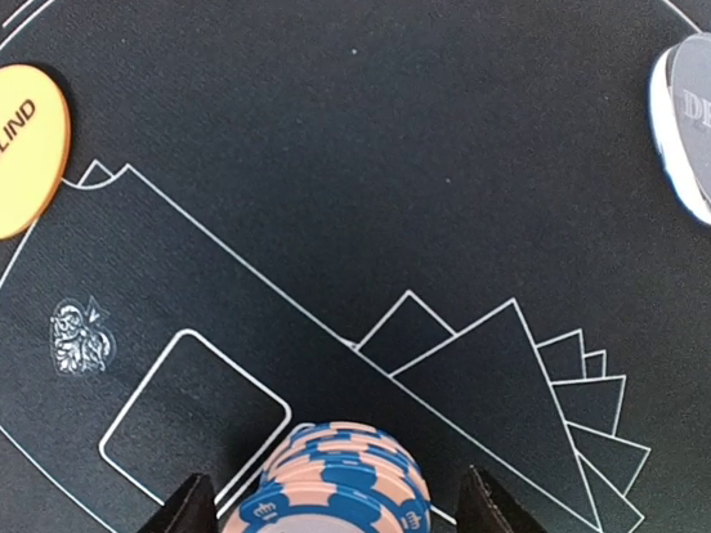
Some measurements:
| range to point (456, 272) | 4.0 in |
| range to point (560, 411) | 4.1 in |
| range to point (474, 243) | 4.0 in |
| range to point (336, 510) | 3.0 in |
